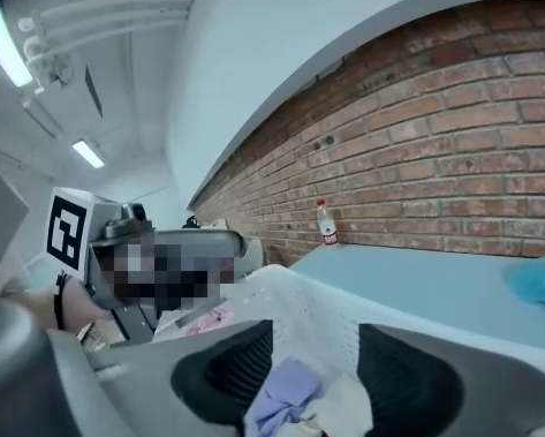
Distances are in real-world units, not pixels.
From the spot at <242, 182> to the spot at <220, 136> it is 38.9 centimetres.
Between the spot at <293, 203> and the spot at <287, 285>, the distance is 72.5 centimetres.
The range from the camera to the spot at <289, 287> is 23.8 centimetres.
Relative to the camera, the spot at <293, 203> is deeper than the spot at <287, 285> by 69.7 centimetres.
From the camera's viewpoint, the closer of the spot at <220, 136> and the spot at <386, 183> is the spot at <386, 183>.
The distance between the camera and the spot at <242, 182> comes out to 136.4 centimetres.
The distance between the lens and the spot at <331, 243> is 69.1 centimetres.
